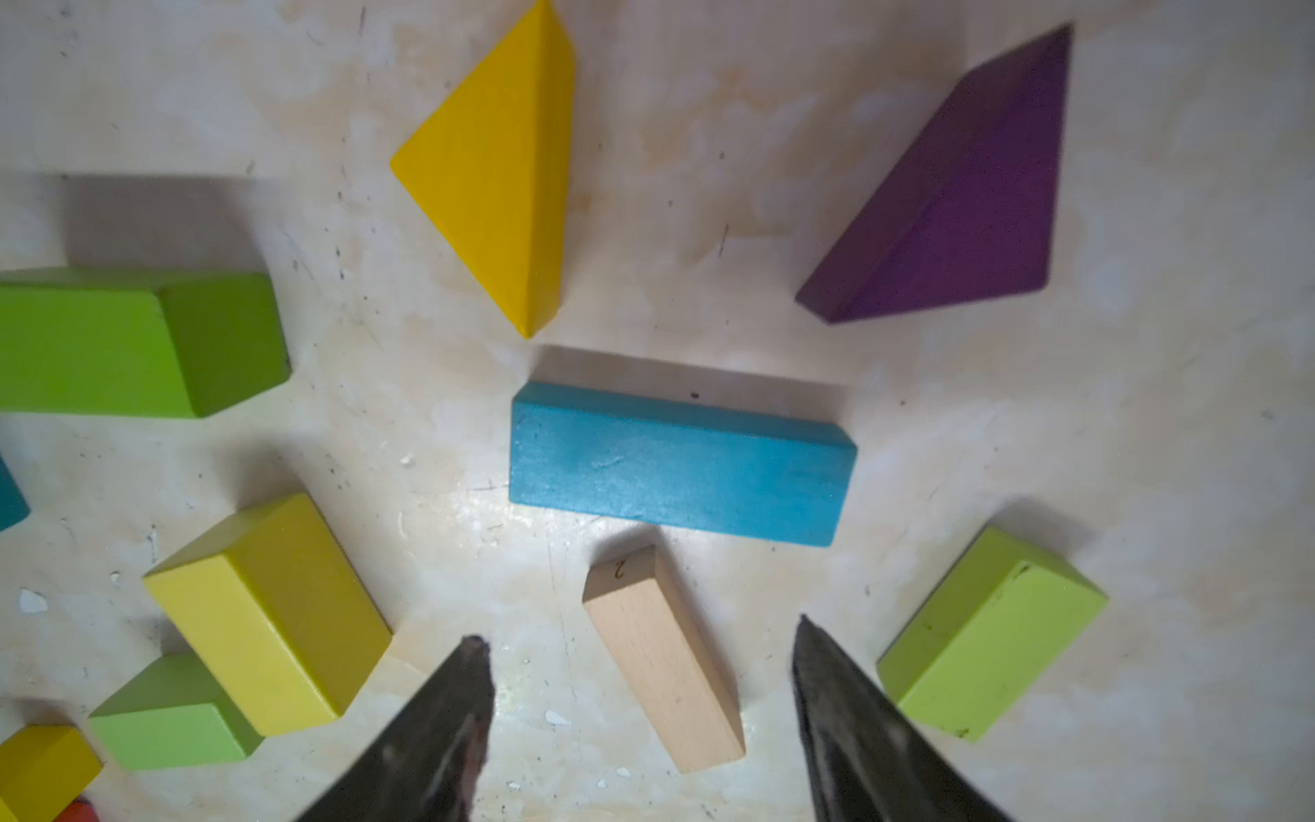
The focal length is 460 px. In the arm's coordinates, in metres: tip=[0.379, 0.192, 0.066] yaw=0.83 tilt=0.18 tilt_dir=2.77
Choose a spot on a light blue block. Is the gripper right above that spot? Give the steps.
Light blue block: at (614, 455)
Where the gripper would land: (657, 519)
Gap right in the image ≈ -0.011 m
Gap up in the image ≈ 0.027 m
Image right, in the arm's axes = (cos(yaw), sin(yaw)) = (cos(0.83), sin(0.83)) = (0.675, 0.738)
Image up, in the arm's axes = (-sin(yaw), cos(yaw)) = (-0.738, 0.675)
Move = gap right × image right + gap up × image up = -0.011 × (0.675, 0.738) + 0.027 × (-0.738, 0.675) = (-0.027, 0.010) m
Target = tip + move = (0.379, 0.192) + (-0.027, 0.010) = (0.352, 0.202) m
Length of the move = √((-0.027)² + 0.010²) = 0.029 m
Lined up (within 0.02 m)? 0.029 ≥ 0.02, so no
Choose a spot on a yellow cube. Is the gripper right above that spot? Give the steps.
Yellow cube: at (262, 594)
Where the gripper would land: (657, 519)
Gap right in the image ≈ -0.108 m
Gap up in the image ≈ -0.011 m
Image right, in the arm's axes = (cos(yaw), sin(yaw)) = (cos(0.83), sin(0.83)) = (0.675, 0.738)
Image up, in the arm's axes = (-sin(yaw), cos(yaw)) = (-0.738, 0.675)
Move = gap right × image right + gap up × image up = -0.108 × (0.675, 0.738) + (-0.011) × (-0.738, 0.675) = (-0.065, -0.087) m
Target = tip + move = (0.379, 0.192) + (-0.065, -0.087) = (0.314, 0.105) m
Length of the move = √((-0.065)² + (-0.087)²) = 0.109 m
Lined up (within 0.02 m)? 0.109 ≥ 0.02, so no
